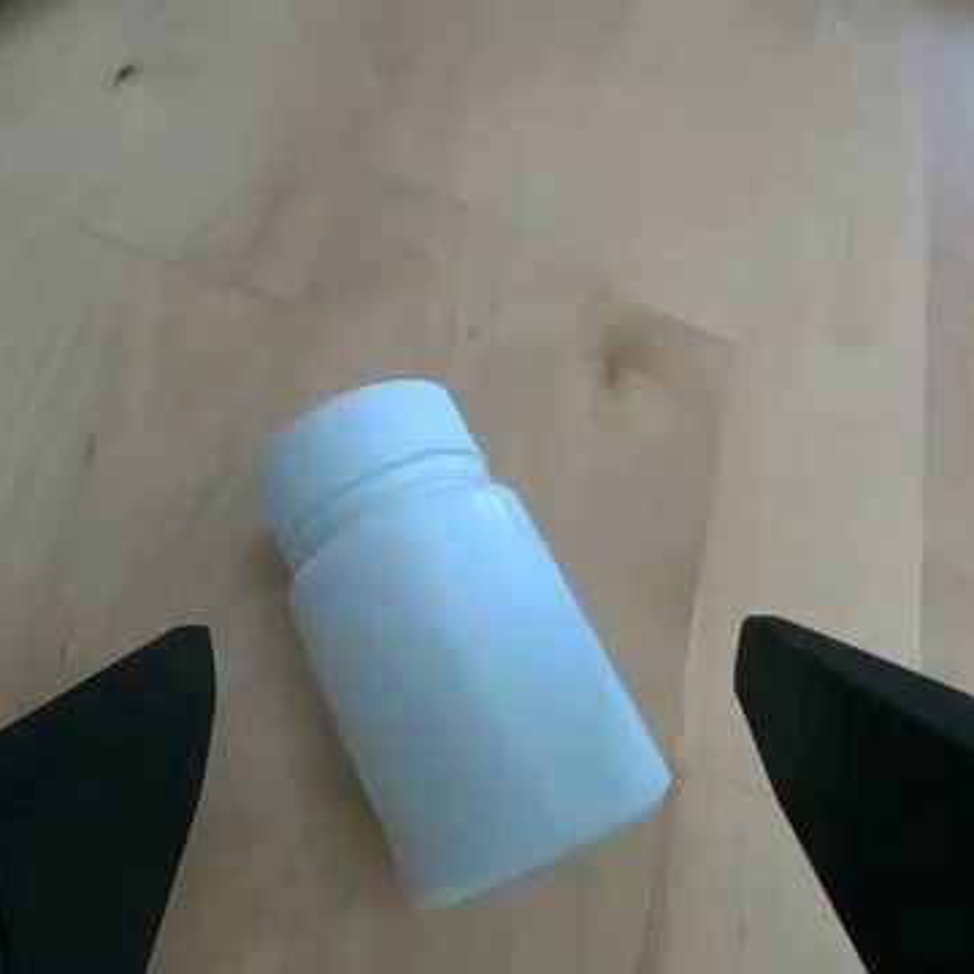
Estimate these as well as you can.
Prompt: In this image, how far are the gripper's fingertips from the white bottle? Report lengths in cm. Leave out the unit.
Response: 0.3

